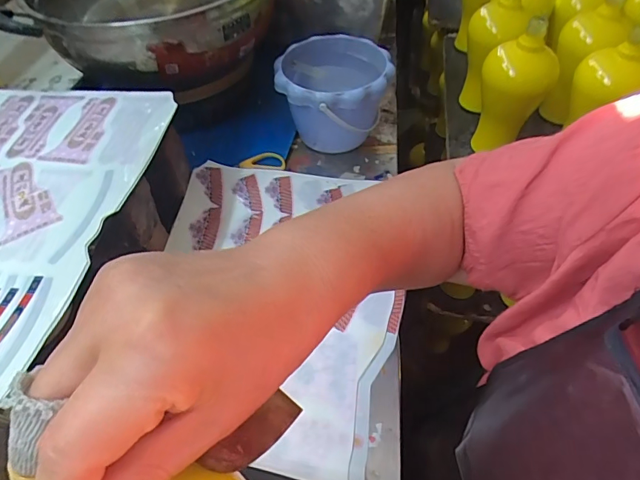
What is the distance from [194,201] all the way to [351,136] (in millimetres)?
229

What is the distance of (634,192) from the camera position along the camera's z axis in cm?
21.1

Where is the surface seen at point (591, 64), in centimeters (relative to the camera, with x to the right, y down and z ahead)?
(38.8, -25.1, 61.2)

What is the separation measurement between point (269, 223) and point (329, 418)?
256mm

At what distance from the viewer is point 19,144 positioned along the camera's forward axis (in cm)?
45.0

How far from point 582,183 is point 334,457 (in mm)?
289

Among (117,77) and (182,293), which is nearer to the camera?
(182,293)

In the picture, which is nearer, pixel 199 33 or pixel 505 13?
pixel 199 33

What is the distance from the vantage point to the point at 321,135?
59.7 centimetres

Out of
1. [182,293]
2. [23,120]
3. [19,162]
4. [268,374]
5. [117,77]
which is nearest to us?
[182,293]

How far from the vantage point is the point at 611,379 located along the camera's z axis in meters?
0.185

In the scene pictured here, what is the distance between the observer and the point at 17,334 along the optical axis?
1.016 ft

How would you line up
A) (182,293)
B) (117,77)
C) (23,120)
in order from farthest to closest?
(117,77) → (23,120) → (182,293)

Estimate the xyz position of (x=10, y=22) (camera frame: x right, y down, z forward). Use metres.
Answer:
(-0.328, -0.230, 0.453)

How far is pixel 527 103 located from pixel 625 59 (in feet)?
0.405

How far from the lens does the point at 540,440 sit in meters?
0.217

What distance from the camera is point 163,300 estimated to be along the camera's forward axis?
5.26 inches

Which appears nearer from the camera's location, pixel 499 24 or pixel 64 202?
pixel 64 202

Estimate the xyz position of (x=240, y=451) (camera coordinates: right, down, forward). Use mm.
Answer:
(-35, 92, 187)

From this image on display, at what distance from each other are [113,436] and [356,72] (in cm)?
60.5

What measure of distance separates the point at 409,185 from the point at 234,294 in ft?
0.600

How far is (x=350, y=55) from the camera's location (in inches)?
24.96

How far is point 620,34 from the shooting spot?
0.626 metres
